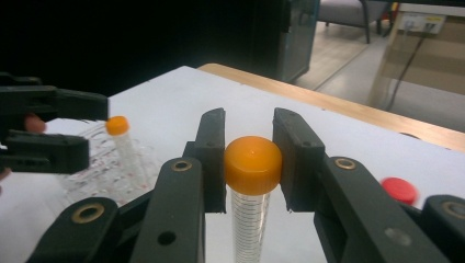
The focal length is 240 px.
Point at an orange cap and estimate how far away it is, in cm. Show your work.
Location: (252, 153)
Endpoints: (253, 136), (253, 194)
Size in pixels = 194 - 136 = 58 px
Actual size ≈ 2.2 cm
Distance = focal length · actual size / size in pixels = 240 · 2.2 / 58 = 9.1 cm
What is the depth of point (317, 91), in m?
2.023
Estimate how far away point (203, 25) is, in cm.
146.6
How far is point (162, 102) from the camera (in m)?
0.509
